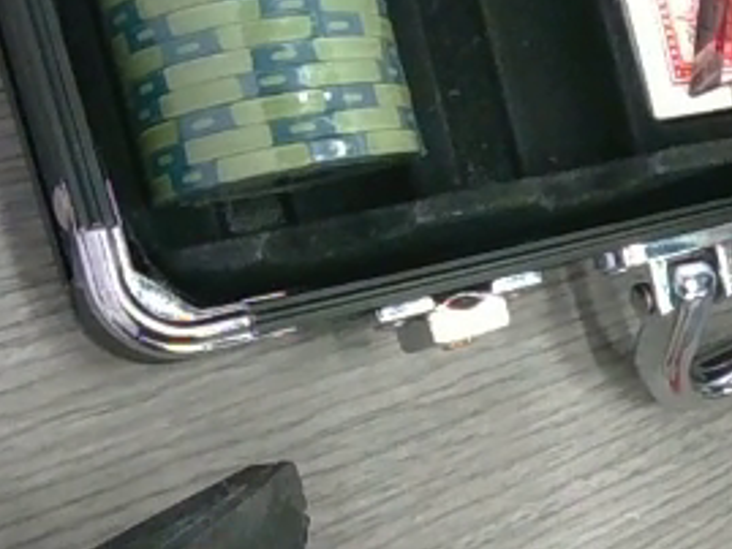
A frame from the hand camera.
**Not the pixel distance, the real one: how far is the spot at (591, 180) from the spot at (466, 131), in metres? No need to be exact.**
Roughly 0.03 metres

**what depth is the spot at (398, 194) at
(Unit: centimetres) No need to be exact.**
Roughly 19 centimetres

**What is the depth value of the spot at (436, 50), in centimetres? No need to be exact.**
Roughly 22 centimetres

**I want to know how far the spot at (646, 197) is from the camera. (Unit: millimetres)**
Roughly 200 millimetres

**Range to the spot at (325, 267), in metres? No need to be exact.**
Roughly 0.18 metres

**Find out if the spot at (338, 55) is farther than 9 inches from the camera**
Nope

